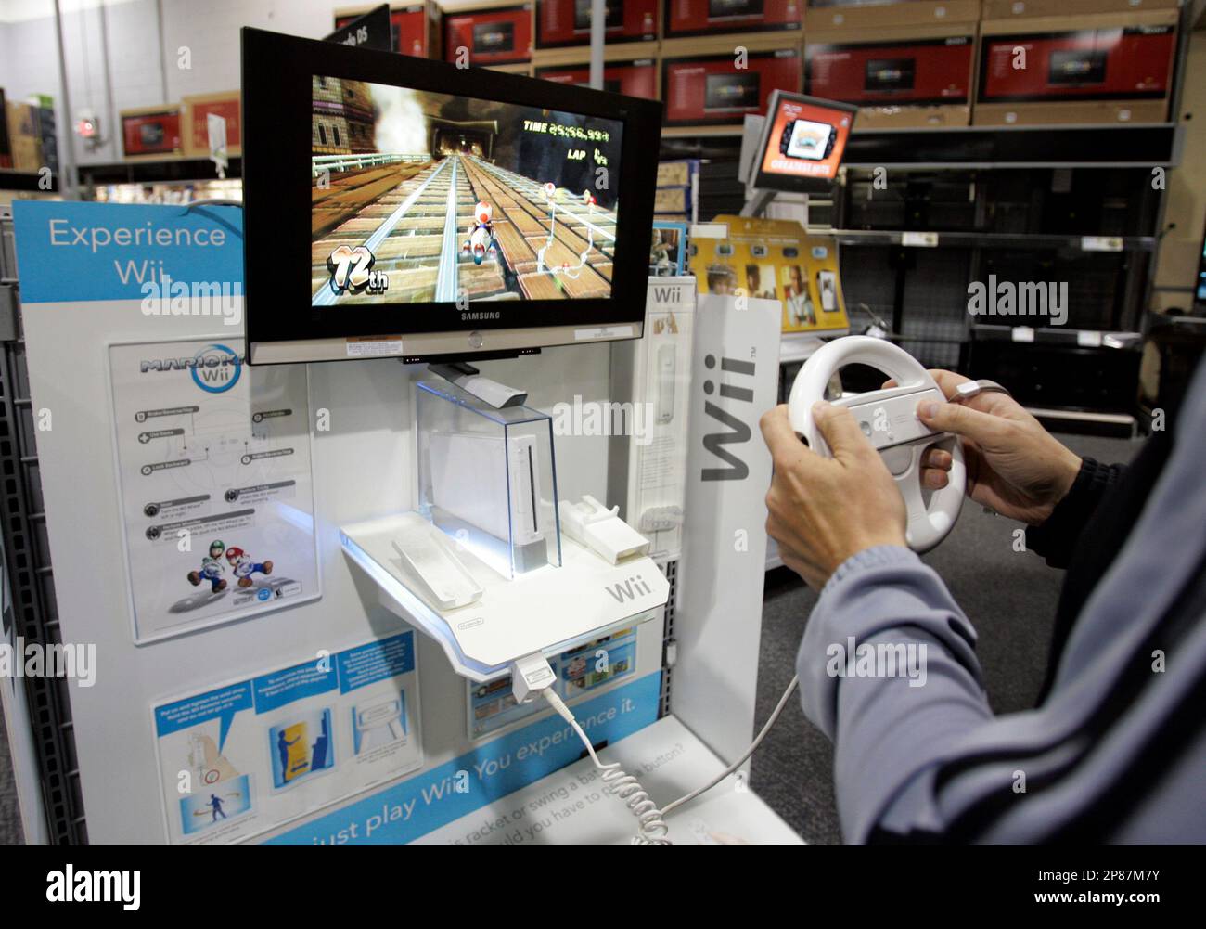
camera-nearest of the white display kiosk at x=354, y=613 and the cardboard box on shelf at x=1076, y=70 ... white display kiosk
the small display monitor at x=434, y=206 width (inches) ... 20
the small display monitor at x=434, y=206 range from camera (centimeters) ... 119
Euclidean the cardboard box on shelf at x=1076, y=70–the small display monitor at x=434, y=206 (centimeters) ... 350
